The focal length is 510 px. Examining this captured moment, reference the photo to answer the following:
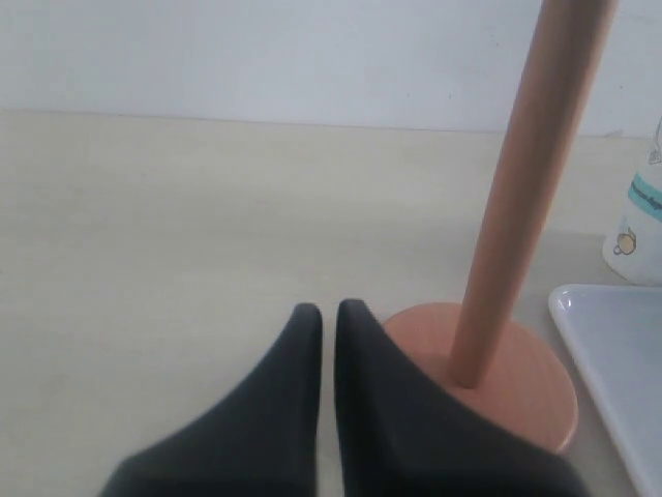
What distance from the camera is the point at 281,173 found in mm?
571

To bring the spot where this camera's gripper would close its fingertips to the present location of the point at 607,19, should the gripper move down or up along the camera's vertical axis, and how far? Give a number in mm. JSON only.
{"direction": "up", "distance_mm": 95}

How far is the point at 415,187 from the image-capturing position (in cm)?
55.2

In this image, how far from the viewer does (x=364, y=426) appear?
2.77 inches

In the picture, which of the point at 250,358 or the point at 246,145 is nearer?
the point at 250,358

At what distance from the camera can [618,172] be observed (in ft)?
1.952

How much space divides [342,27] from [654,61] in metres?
0.376

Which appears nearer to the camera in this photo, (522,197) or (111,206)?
(522,197)

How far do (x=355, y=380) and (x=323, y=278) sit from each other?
336mm

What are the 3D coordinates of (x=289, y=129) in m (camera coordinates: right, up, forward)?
(-0.053, 0.126, 0.674)

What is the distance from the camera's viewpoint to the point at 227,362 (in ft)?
1.126

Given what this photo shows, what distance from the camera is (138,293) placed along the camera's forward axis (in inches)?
15.68

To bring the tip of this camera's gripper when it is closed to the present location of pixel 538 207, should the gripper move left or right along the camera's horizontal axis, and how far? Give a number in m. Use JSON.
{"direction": "right", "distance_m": 0.077}

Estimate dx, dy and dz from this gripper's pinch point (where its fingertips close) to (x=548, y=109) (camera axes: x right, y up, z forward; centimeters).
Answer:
(7.2, 7.1, 5.2)

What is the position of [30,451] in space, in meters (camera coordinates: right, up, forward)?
(-0.166, -0.126, 0.286)

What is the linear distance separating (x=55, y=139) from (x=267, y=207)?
0.306 meters

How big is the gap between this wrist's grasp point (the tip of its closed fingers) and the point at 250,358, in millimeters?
241

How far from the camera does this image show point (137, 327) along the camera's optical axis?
1.207 feet

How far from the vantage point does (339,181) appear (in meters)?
0.559

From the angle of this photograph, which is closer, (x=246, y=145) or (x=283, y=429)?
(x=283, y=429)

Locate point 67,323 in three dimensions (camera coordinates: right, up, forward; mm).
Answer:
(-188, -71, 370)

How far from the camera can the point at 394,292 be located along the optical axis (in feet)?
1.337

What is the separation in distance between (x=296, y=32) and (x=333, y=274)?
1.109 feet

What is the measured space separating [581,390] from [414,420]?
1.044ft

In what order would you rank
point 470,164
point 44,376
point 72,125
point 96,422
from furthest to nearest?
1. point 72,125
2. point 470,164
3. point 44,376
4. point 96,422

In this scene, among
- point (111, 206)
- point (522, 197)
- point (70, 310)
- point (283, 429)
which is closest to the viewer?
point (283, 429)

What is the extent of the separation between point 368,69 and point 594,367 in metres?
0.432
